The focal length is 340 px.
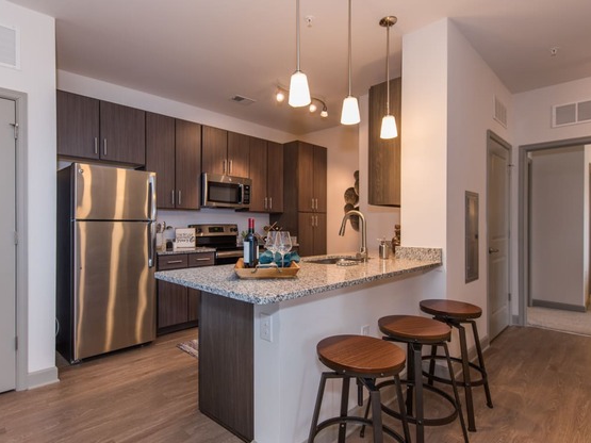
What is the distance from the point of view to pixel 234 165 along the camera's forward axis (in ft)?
15.2

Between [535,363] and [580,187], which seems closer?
[535,363]

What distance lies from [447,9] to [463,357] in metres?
2.39

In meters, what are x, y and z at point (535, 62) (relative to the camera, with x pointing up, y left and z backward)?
(1.53, -2.30, -3.32)

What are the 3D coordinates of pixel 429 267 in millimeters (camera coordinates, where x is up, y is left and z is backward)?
(-340, -985, -2533)

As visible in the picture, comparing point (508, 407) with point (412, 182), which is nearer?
point (508, 407)

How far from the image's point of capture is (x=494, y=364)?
295cm

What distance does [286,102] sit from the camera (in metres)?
4.34

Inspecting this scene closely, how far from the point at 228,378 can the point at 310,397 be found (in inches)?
18.6

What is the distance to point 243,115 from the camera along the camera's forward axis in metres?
4.89

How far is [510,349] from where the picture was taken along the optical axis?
3298 mm

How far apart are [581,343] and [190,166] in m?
4.64

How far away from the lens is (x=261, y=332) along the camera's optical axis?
171 centimetres

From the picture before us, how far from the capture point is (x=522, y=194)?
405 centimetres

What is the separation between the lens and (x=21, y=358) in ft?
8.10

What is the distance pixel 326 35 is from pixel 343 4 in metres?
0.40

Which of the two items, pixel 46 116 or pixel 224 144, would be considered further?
pixel 224 144

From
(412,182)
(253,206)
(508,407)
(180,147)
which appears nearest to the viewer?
(508,407)

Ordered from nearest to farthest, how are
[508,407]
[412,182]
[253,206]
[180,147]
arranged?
[508,407], [412,182], [180,147], [253,206]

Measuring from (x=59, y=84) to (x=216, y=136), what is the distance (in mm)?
1716

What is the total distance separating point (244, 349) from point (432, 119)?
2162 millimetres

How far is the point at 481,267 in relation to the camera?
3.22m

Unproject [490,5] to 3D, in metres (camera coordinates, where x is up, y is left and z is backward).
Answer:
(1.54, -1.39, -2.47)
